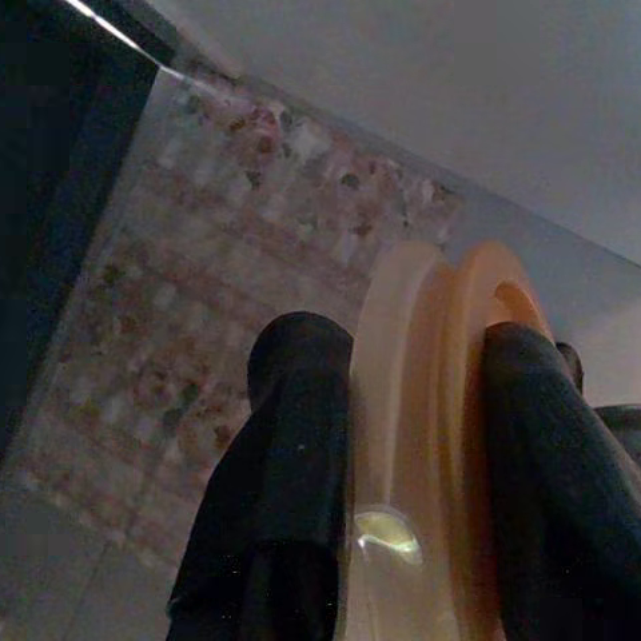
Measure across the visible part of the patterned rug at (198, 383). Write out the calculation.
True size ~ 64.2 cm
Edge pixels: (117, 542), (330, 130)
Apparent size = sqrt((330 - 117)**2 + (542 - 130)**2) = 464 px
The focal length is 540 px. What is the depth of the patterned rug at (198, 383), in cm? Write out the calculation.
Depth = focal length * true size / apparent size = 540 * 64.2 / 464 = 74.7 cm
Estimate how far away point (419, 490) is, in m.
0.066
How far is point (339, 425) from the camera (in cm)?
6.9
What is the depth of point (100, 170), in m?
0.703
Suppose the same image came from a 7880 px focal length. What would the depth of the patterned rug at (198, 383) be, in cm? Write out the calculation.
Depth = focal length * true size / apparent size = 7880 * 64.2 / 464 = 1090.3 cm
